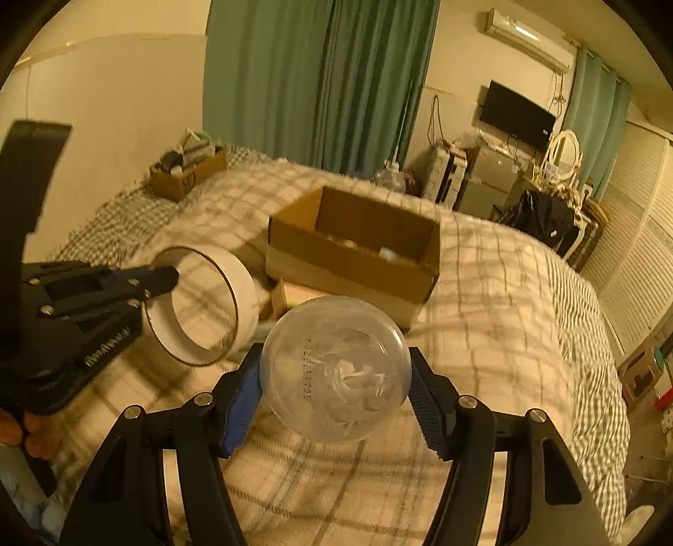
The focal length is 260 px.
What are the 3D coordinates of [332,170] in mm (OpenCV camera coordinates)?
(-34, -1133, 2484)

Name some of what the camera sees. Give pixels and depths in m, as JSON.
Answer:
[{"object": "plastic bottle", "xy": [335, 370], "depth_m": 0.092}, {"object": "open cardboard box", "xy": [358, 251], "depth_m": 0.290}, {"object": "bed", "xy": [483, 294], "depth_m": 0.377}]

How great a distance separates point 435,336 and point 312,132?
2.492 metres

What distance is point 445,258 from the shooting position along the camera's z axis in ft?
1.560

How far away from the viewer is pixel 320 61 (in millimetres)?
1741

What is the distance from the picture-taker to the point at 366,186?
0.671 m

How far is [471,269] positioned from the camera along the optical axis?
43.5cm

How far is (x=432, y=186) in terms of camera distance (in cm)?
190.1

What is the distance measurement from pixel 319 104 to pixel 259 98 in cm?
104.8

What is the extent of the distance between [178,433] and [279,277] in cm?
30.1

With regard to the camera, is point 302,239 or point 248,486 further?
point 302,239

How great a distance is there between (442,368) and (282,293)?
0.170 m

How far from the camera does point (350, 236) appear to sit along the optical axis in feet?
1.582

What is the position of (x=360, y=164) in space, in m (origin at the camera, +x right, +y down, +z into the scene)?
(0.242, -1.161, 2.382)

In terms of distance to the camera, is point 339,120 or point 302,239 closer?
point 302,239

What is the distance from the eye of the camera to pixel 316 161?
2.413m

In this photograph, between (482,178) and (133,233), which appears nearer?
(133,233)

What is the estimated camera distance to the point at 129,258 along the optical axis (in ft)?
1.348
